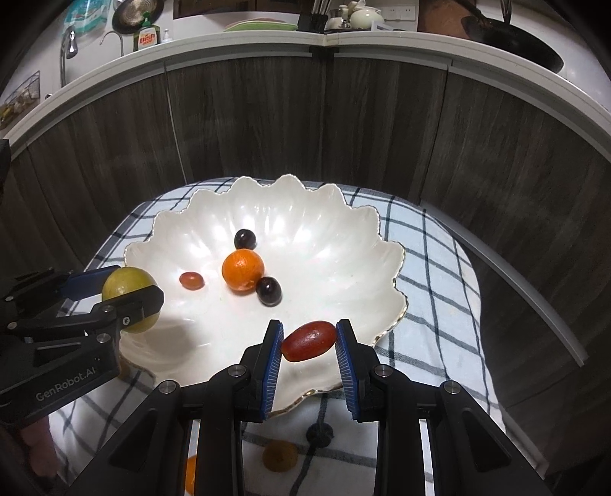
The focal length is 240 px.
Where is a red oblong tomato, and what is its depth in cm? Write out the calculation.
Location: (308, 342)
Opposite edges: (302, 325), (315, 357)
Size in the image = √((315 - 302)² + (357 - 325)²) = 35 px
Physical size ≈ 1.7 cm
Depth = focal length × physical size / size in the image = 240 × 1.7 / 35 = 11.7 cm
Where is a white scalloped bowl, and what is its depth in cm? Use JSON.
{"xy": [334, 267], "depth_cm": 26.8}
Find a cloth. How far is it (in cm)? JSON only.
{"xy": [435, 345], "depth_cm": 20.3}
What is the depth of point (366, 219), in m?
0.250
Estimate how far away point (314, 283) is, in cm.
25.8
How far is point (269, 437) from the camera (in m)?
0.151
